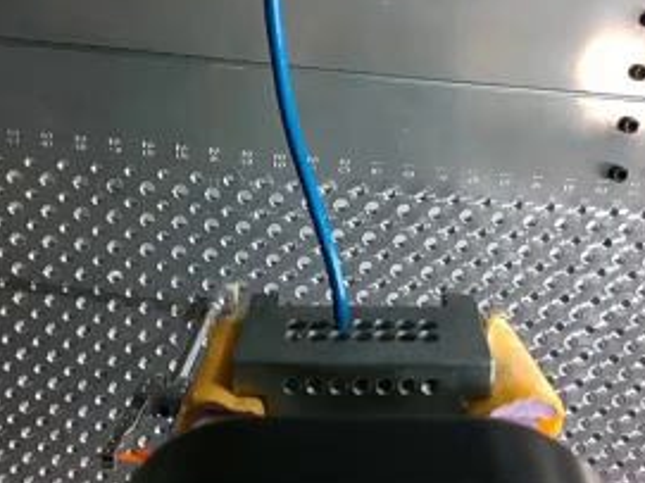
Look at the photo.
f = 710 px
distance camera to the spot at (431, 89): 16.7 in
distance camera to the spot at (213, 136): 17.2 in
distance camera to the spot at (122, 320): 18.7 in
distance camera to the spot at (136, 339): 18.9 in
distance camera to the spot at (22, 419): 19.7 in
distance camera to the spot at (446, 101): 16.7 in
